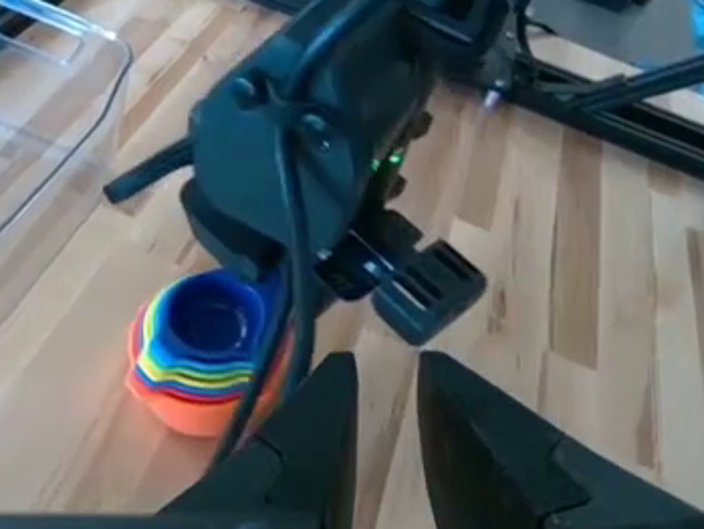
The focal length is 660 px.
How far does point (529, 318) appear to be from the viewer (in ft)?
1.665

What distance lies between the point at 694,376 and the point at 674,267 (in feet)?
0.393

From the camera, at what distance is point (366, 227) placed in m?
0.324

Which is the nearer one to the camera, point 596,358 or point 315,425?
point 315,425

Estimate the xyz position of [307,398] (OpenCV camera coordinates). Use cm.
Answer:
(-0.6, 1.8, 8.5)

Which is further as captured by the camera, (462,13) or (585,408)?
(585,408)

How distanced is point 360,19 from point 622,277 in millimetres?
451

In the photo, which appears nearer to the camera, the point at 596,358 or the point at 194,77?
the point at 596,358

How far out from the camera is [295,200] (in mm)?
210

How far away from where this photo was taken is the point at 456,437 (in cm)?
8.3

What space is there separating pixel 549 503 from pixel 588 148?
2.225 feet

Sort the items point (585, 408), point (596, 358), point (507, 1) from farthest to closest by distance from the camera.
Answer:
point (596, 358) → point (585, 408) → point (507, 1)

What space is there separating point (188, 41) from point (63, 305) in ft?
1.044

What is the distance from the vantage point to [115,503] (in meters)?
0.342

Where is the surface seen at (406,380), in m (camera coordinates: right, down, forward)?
(0.036, 0.078, 0.441)

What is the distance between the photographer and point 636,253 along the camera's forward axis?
59.4cm

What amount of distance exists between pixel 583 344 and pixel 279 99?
1.261ft

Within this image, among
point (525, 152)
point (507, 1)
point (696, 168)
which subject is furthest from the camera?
point (696, 168)

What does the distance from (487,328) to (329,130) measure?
0.324m

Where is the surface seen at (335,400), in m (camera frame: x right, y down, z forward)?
(-0.002, 0.018, 0.084)

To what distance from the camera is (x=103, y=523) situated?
0.035m

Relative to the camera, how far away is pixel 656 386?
0.498m

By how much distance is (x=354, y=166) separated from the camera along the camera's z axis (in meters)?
0.200
